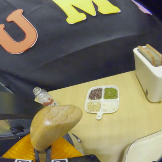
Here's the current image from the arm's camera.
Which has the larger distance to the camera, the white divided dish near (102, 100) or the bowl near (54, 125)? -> white divided dish
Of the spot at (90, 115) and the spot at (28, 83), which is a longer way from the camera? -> spot at (28, 83)
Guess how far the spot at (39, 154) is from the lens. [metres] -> 0.067
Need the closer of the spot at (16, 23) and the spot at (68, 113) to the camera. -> spot at (68, 113)
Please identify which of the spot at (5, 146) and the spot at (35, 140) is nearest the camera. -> spot at (35, 140)
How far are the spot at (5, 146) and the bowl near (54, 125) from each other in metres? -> 1.116
